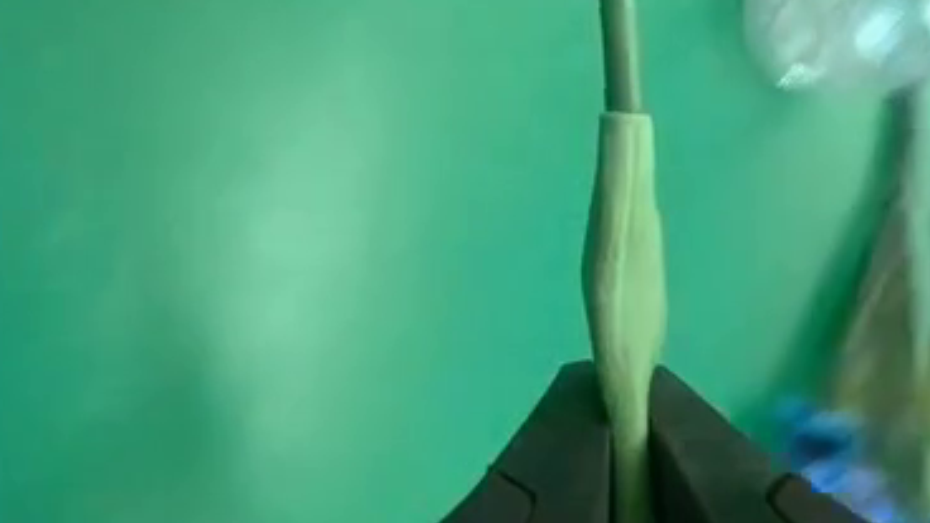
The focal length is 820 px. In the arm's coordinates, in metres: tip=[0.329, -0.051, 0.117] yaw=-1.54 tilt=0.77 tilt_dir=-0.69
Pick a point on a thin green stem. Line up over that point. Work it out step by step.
Thin green stem: pixel (622, 261)
Spot straight below the gripper: (325, 410)
Offset right in the image ≈ -0.008 m, after correcting for the viewing angle (in raw pixels, the point is right of the landing spot)
Offset up in the image ≈ 0.016 m
Image right, in the arm's axes = (cos(yaw), sin(yaw)) = (cos(-1.54), sin(-1.54)) = (0.031, -1.000)
Image up, in the arm's axes = (-sin(yaw), cos(yaw)) = (1.000, 0.031)
Move = offset right · image right + offset up · image up = -0.008 · (0.031, -1.000) + 0.016 · (1.000, 0.031) = (0.016, 0.008) m
Goal = tip + move = (0.329, -0.051) + (0.016, 0.008) = (0.345, -0.043) m
Length of the move = √(0.016² + 0.008²) = 0.018 m
Lined up to begin with (within 0.02 m)? 0.018 < 0.02, so yes
